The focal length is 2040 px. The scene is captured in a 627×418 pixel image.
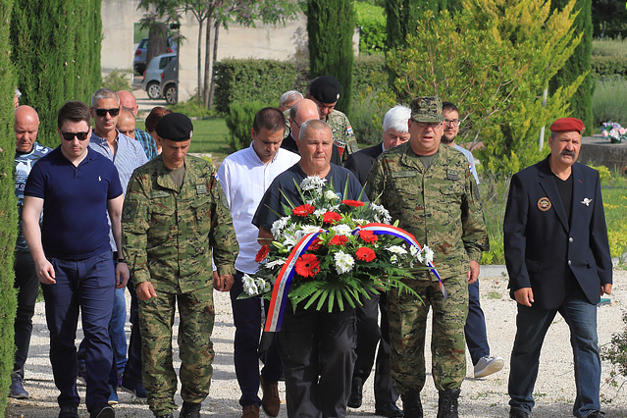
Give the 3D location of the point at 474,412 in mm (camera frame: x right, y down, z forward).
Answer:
(1087, 1376, 13756)

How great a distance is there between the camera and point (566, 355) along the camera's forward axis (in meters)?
16.8

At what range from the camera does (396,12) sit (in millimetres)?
39849

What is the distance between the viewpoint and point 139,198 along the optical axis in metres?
12.0

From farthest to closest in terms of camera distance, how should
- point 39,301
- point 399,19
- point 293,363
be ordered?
point 399,19, point 39,301, point 293,363

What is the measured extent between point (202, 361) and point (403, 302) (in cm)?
125

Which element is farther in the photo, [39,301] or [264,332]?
[39,301]

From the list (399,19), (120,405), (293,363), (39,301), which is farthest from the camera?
(399,19)

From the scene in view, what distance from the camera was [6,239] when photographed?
1143cm

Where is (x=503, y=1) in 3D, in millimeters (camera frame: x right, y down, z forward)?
(2643, -2882, 28313)

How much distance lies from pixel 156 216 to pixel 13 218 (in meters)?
0.90

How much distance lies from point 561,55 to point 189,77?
131ft

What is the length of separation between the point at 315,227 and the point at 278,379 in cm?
252

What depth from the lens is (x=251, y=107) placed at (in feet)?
131

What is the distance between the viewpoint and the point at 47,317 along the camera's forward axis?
515 inches

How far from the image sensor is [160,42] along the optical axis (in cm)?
7884

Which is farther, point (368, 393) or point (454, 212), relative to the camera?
point (368, 393)

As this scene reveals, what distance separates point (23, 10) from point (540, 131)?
10.6m

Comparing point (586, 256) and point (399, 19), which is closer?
point (586, 256)

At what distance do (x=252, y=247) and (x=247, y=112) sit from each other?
26507mm

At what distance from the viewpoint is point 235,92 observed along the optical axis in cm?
5566

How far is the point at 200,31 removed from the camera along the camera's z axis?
202ft

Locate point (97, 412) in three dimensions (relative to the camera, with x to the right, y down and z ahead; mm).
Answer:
(-1401, 1322, 13277)
